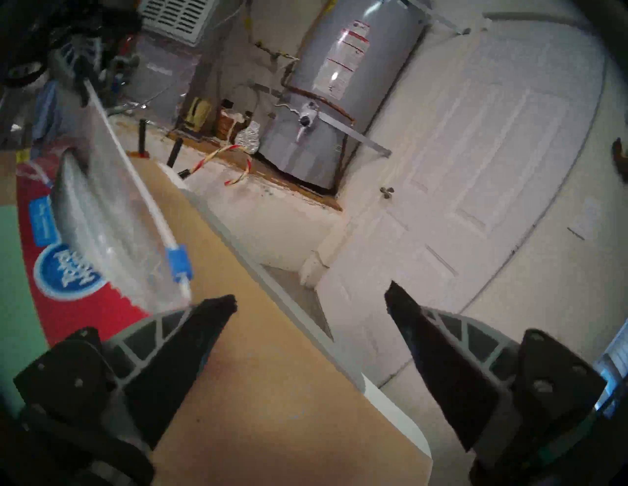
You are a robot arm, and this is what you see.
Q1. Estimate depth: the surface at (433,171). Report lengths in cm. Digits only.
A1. 111.8

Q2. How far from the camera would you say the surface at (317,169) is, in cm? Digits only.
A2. 150.5

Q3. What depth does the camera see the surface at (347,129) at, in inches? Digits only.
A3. 53.6

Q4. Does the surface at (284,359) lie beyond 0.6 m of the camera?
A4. No

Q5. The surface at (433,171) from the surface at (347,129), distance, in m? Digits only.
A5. 0.549

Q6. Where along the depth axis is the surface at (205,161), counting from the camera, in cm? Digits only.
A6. 107.9

